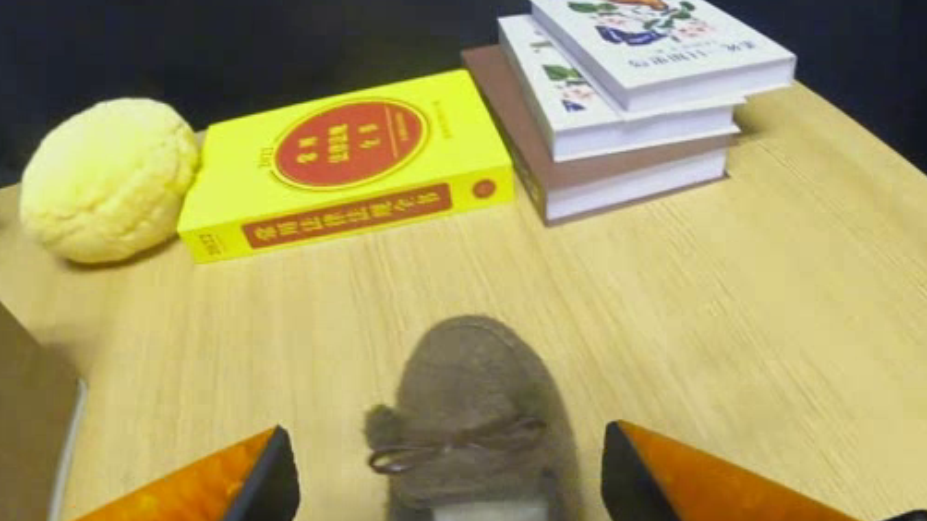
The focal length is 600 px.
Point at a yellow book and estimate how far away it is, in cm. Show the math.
Location: (385, 156)
Opposite edges: (184, 199), (497, 132)
Size in pixels = √((497 − 184)² + (199 − 132)²) = 320 px
Actual size ≈ 26.0 cm
Depth = focal length × actual size ÷ size in pixels = 600 × 26.0 ÷ 320 = 48.8 cm
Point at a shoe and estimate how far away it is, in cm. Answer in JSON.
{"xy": [475, 460], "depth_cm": 21.8}
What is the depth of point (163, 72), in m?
0.651
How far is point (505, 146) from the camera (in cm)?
49.3
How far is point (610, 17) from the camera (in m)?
0.503
